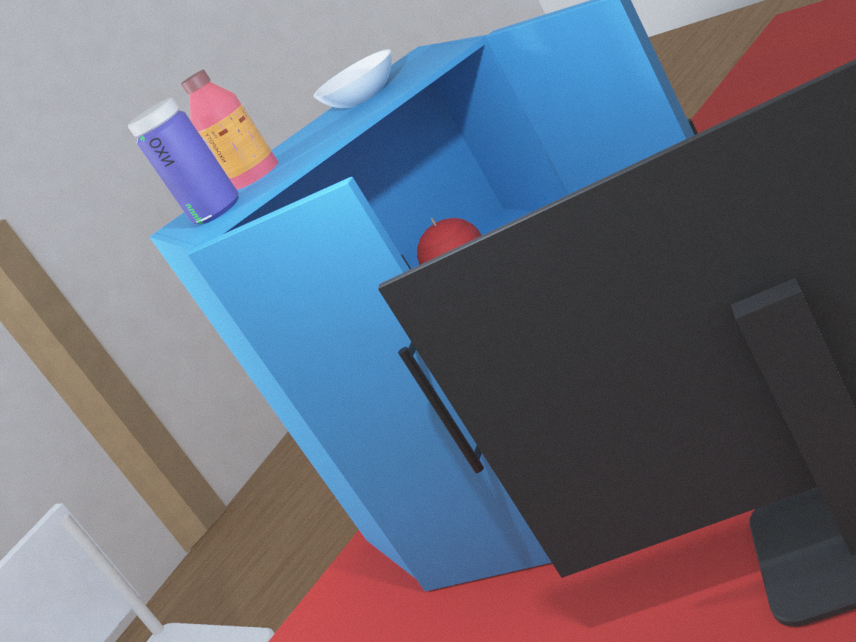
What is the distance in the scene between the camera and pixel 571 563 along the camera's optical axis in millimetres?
1073

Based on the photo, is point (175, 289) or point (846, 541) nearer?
point (846, 541)

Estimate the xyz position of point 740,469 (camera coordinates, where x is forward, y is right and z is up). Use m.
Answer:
(1.004, 0.281, -0.133)

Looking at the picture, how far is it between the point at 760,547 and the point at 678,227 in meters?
0.36

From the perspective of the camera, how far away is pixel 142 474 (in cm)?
379.3

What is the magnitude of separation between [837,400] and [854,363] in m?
0.04

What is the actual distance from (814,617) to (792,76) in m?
1.32

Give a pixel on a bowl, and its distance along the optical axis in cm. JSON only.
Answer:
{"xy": [359, 86], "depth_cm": 126.4}

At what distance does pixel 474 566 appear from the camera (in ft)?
4.14

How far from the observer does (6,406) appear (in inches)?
136.81

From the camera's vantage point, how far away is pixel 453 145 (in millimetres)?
1448

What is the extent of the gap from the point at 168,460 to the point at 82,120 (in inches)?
47.41

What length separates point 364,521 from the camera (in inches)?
54.34

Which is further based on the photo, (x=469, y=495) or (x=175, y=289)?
(x=175, y=289)

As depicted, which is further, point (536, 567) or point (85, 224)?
point (85, 224)

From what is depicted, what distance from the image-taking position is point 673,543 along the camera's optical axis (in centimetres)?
115.8

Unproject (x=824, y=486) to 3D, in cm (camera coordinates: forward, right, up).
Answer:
(97.2, 34.4, -14.3)

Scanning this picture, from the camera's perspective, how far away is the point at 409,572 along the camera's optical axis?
1.35 m
